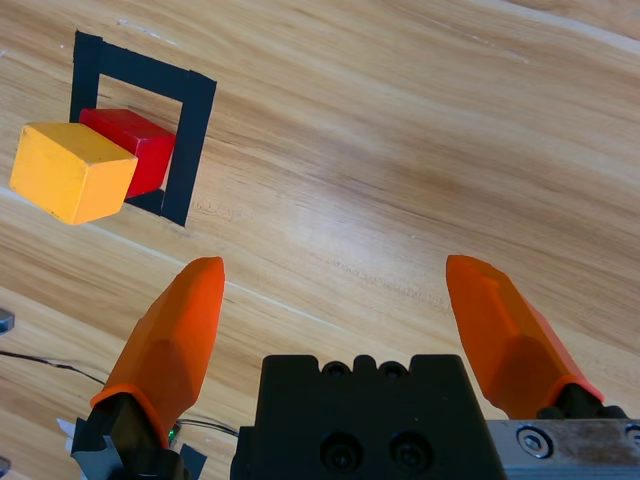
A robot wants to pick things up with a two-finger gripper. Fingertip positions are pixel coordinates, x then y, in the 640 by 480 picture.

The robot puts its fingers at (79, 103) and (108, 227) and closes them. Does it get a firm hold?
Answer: Yes

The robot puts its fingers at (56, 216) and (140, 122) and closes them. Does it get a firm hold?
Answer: Yes

